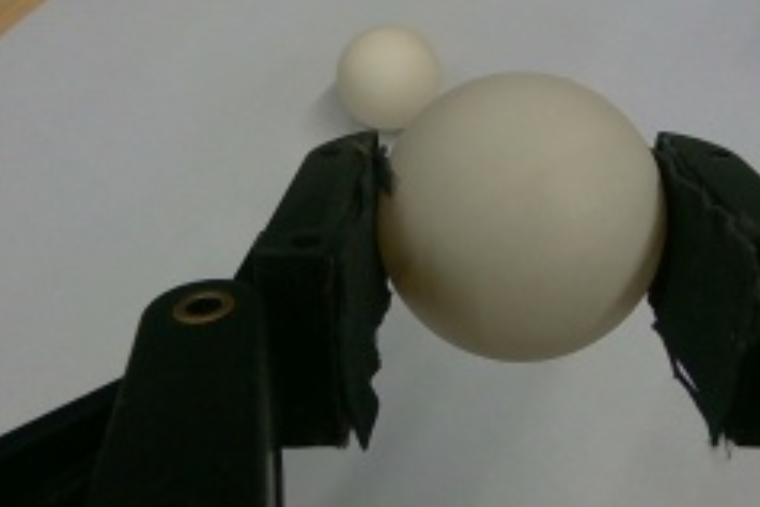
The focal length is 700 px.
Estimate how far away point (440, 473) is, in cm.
21.4
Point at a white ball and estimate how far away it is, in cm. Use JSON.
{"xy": [521, 213], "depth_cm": 7.4}
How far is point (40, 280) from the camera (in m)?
0.252
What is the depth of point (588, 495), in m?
0.209
